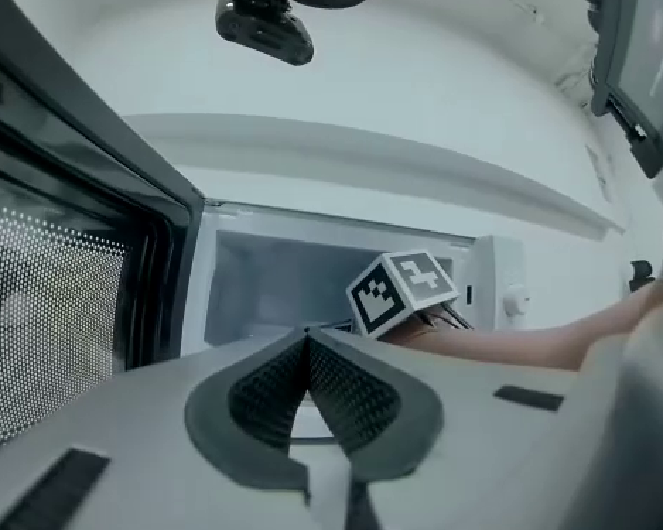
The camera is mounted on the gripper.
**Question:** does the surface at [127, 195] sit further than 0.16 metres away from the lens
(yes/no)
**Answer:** No

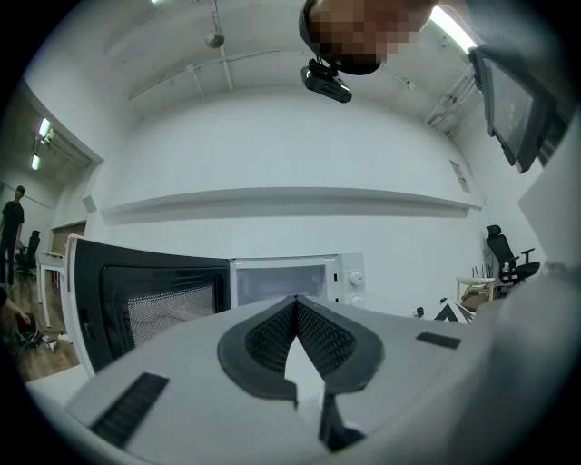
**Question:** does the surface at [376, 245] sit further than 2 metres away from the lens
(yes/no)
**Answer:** No

